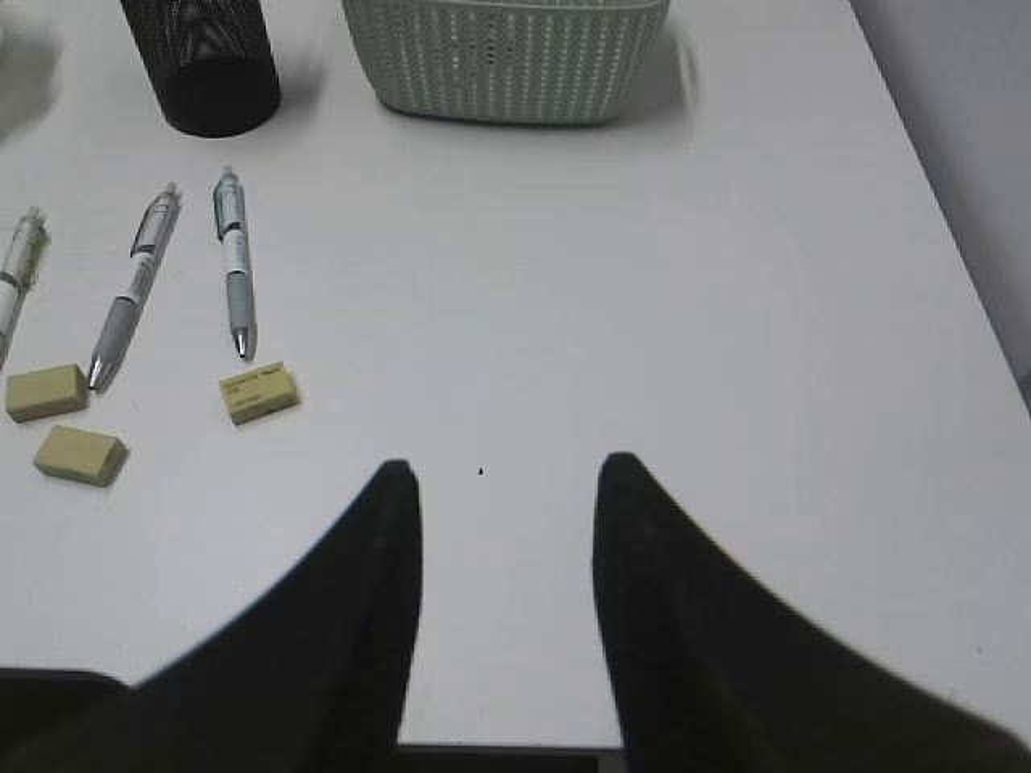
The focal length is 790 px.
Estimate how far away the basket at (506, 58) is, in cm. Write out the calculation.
True size ≈ 17.3 cm
Edge pixels: (360, 63), (641, 63)
Size in pixels = 641 - 360 = 281 px
Distance = focal length * true size / size in pixels = 790 * 17.3 / 281 = 48.6 cm
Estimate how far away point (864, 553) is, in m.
0.356
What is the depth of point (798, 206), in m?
0.484
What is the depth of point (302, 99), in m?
0.522
